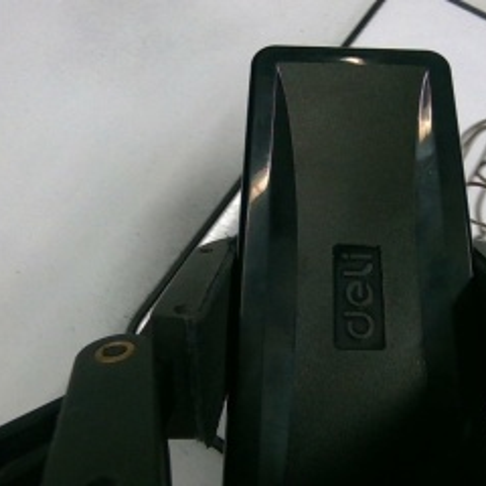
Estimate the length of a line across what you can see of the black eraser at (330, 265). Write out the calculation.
True size ≈ 4.2 cm
Endpoints: (241, 265), (468, 265)
Apparent size = 468 − 241 = 227 px
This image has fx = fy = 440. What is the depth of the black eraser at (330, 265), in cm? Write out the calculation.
Distance from the camera = focal length × true size / apparent size = 440 × 4.2 / 227 = 8.1 cm
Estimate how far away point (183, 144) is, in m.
0.17
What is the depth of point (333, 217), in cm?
8.3
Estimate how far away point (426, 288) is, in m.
0.08
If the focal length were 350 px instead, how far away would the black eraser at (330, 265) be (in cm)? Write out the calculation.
Distance from the camera = focal length × true size / apparent size = 350 × 4.2 / 227 = 6.5 cm
